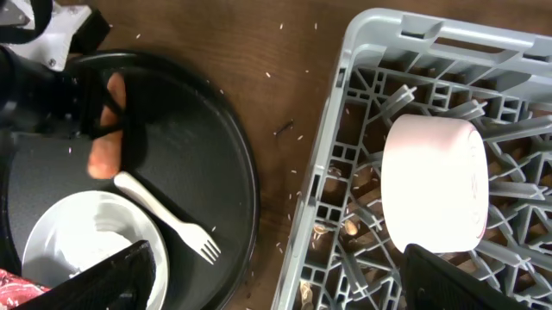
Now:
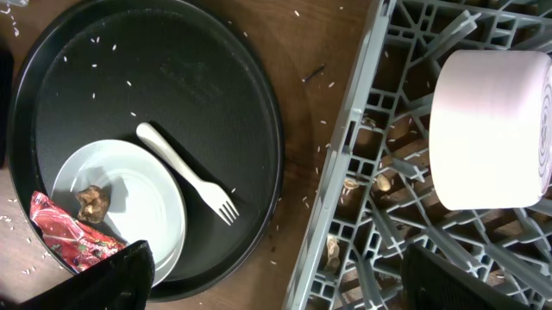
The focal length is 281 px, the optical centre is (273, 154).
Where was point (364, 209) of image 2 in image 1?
[333, 254]
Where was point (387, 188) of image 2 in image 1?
[354, 232]
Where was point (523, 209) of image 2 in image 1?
[474, 250]
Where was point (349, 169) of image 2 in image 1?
[318, 215]
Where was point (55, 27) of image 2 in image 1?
hidden
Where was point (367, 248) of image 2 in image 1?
[338, 291]
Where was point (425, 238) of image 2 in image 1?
[391, 279]
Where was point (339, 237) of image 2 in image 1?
[311, 281]
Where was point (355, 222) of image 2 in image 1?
[326, 266]
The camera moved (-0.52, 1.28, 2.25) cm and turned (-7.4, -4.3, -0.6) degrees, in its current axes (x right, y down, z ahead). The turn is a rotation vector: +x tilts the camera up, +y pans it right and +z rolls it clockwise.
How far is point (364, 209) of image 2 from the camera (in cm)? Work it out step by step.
Match in image 1: (333, 254)
Lens distortion: small
With the camera's turn undone = (333, 254) rotated by (7.4, 4.3, 0.6) degrees = (352, 217)
Shift in x = 352 - 364 = -12 px
Pixels from centre = 352 - 273 = 79 px
Depth = (focal length * move right - pixels from centre * move ahead) / shift = (281 * (-0.52) - 79 * 2.25) / (-12) = (-146.12 - 177.75) / (-12) = -323.87 / (-12) = 27.0 cm
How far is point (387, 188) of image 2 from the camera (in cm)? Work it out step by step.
Match in image 1: (354, 232)
Lens distortion: small
With the camera's turn undone = (354, 232) rotated by (7.4, 4.3, 0.6) degrees = (374, 196)
Shift in x = 374 - 387 = -13 px
Pixels from centre = 374 - 273 = 101 px
Depth = (focal length * move right - pixels from centre * move ahead) / shift = (281 * (-0.52) - 101 * 2.25) / (-13) = (-146.12 - 227.25) / (-13) = -373.37 / (-13) = 28.7 cm
